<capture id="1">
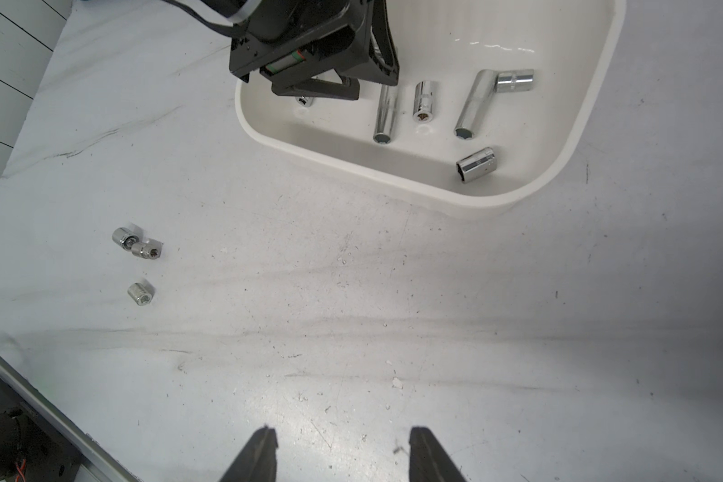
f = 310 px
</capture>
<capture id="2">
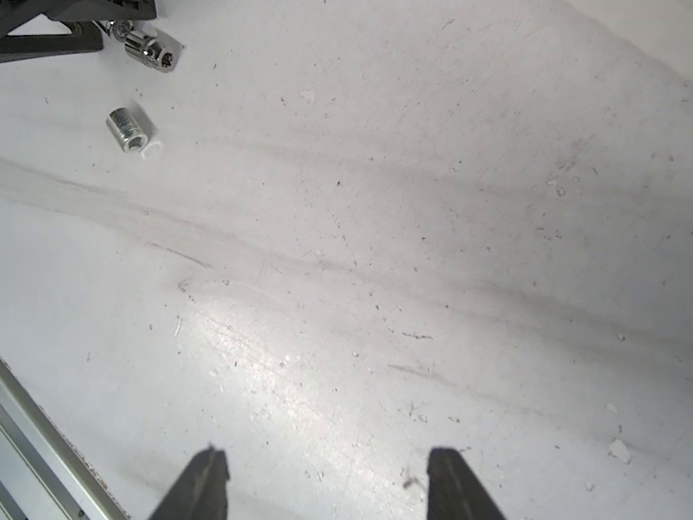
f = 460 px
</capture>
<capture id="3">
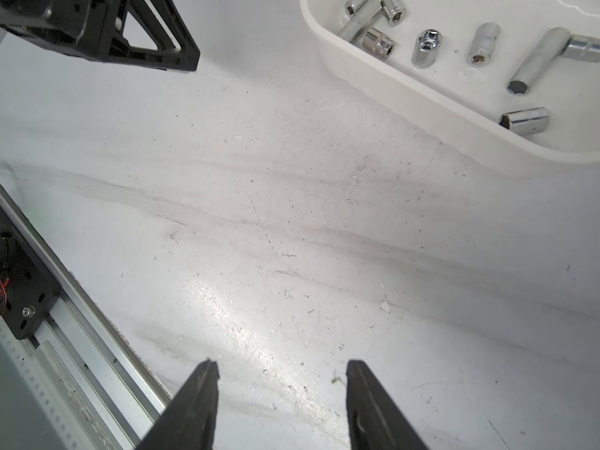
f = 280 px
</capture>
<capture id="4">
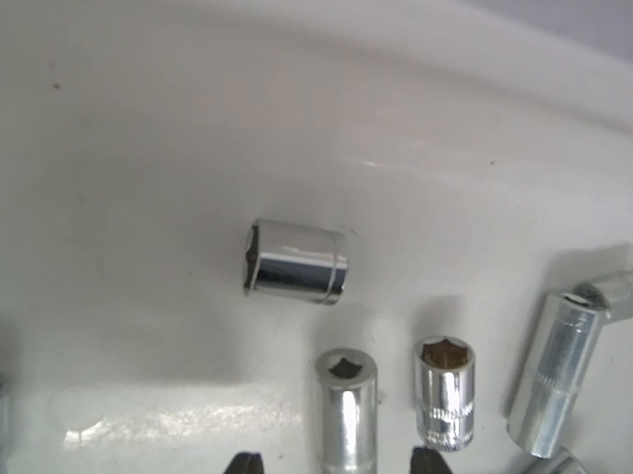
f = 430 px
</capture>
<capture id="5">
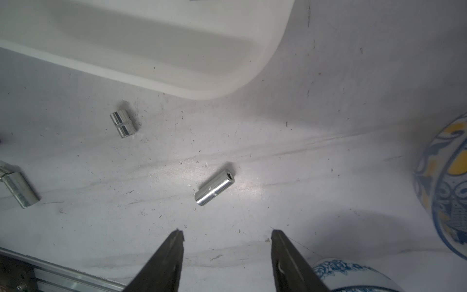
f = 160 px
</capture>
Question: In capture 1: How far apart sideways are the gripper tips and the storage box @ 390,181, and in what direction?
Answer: 1.1 inches right

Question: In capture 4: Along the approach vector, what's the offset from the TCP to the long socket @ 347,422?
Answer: 0.7 inches

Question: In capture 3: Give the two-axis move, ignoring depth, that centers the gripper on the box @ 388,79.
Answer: 2.8 inches right; 3.3 inches up

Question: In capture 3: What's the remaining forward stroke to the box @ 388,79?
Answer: 6.0 inches

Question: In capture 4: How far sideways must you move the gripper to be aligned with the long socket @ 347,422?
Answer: 0.3 inches right

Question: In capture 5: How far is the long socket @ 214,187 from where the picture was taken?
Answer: 7.2 inches

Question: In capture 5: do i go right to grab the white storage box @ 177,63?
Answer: no

